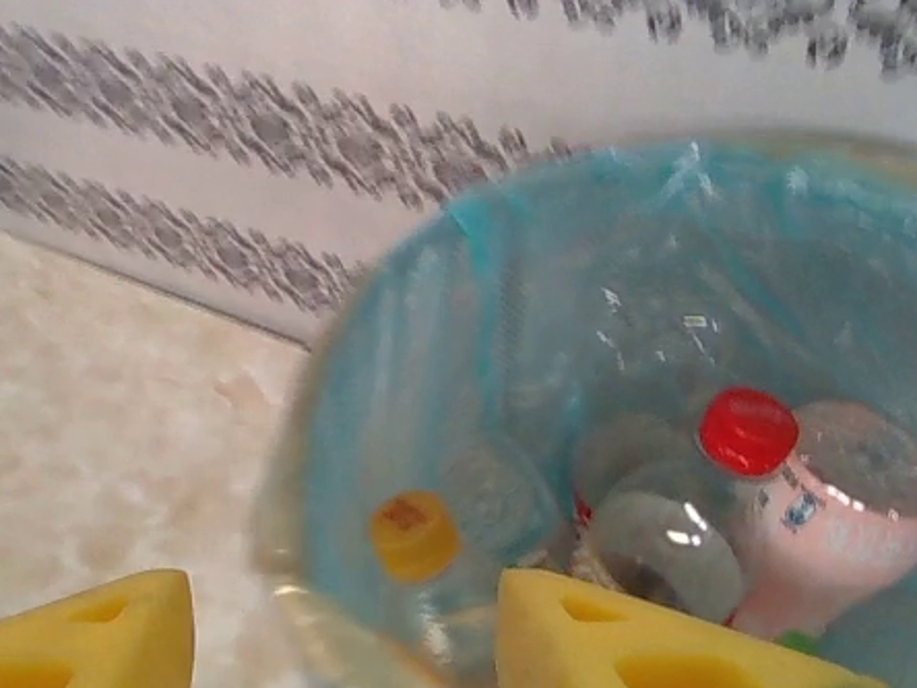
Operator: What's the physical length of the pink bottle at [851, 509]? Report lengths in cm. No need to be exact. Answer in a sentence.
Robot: I make the pink bottle at [851, 509] about 9 centimetres.
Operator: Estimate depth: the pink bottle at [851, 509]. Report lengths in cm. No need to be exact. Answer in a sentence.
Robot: Its depth is about 29 centimetres.
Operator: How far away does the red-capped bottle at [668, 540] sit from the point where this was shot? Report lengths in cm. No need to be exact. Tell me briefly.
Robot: 32 centimetres from the camera.
